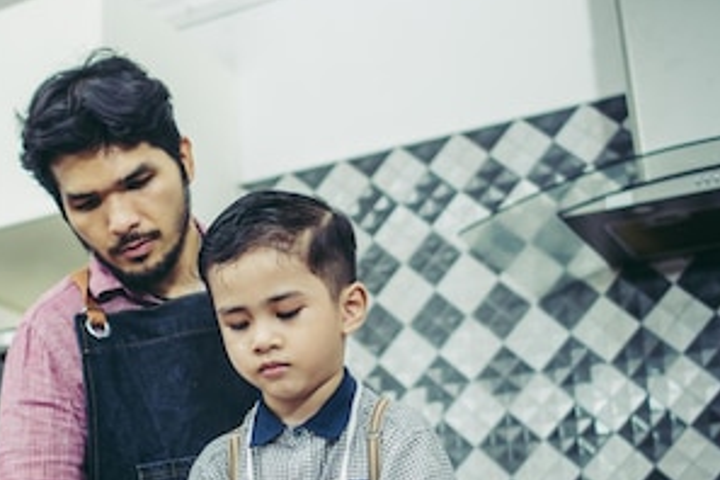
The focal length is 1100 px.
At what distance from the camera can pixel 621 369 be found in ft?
7.48

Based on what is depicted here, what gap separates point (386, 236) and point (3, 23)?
103 centimetres

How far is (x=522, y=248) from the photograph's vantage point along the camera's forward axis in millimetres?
2208

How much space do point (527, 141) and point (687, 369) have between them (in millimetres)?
605

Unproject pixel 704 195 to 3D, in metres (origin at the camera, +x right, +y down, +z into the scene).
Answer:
(0.58, -0.07, 1.99)

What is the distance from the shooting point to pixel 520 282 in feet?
7.87

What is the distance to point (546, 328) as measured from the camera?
2367 millimetres

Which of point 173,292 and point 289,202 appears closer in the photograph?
point 289,202

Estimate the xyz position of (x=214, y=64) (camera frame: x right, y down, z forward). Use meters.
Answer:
(-0.37, -0.44, 2.79)

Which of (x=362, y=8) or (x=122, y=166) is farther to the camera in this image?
(x=362, y=8)

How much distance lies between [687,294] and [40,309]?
132 cm

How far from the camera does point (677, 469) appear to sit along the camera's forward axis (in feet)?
7.16

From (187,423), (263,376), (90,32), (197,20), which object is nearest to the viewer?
(263,376)

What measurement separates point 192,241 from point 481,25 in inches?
50.9

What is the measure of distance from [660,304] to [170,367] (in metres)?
1.20

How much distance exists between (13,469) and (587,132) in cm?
151

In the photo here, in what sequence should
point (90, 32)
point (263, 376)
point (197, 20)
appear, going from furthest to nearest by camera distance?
point (197, 20), point (90, 32), point (263, 376)

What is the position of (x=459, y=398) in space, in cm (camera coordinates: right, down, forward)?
(21, 34, 239)

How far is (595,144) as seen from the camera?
2.44 metres

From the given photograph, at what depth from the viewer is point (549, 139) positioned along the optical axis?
2.49 metres

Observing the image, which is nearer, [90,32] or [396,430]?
[396,430]

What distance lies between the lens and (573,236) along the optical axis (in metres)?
2.16

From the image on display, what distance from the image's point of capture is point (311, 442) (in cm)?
120
